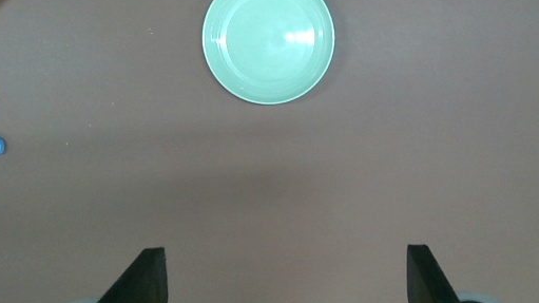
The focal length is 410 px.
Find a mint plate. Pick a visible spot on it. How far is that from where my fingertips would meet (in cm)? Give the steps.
Where the fingertips would meet: at (286, 252), depth ≈ 16.4 cm
Mint plate: at (267, 38), depth ≈ 63.0 cm
Ahead = object depth − fingertip depth = 63.0 − 16.4 = 46.6 cm
Right of the fingertips ≈ -6.1 cm
Down from the fingertips ≈ -16.1 cm
Distance = √(ahead² + right² + down²) = √(46.6² + (-6.1)² + (-16.1)²) = 49.7 cm
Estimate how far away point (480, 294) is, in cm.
66.6
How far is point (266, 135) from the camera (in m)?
0.647
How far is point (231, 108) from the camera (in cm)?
64.4
